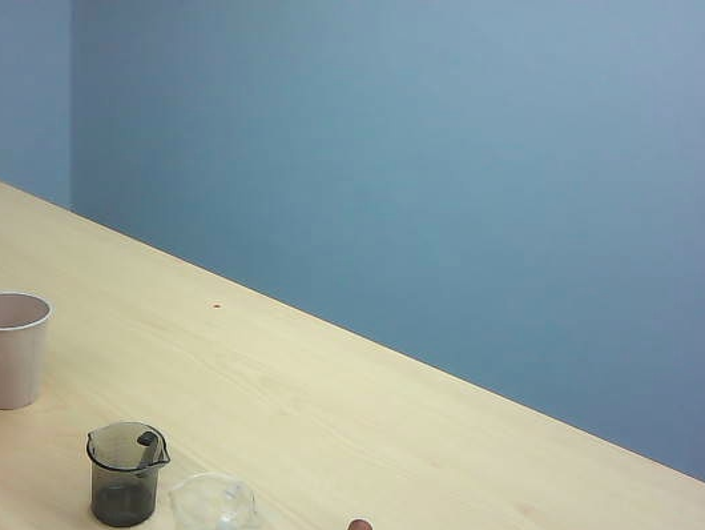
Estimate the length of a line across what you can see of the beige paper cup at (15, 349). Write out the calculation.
Real size ≈ 11.0 cm
Endpoints: (8, 291), (23, 405)
Size in pixels = √((23 - 8)² + (405 - 291)²) = 115 px
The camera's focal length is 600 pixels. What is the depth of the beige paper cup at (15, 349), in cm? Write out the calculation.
Distance from the camera = focal length × real size / size in pixels = 600 × 11.0 / 115 = 57.4 cm
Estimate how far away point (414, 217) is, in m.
1.707
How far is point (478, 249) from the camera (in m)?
1.652
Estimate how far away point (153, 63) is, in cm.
195.7
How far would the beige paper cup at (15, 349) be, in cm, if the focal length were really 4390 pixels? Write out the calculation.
Distance from the camera = focal length × real size / size in pixels = 4390 × 11.0 / 115 = 419.9 cm
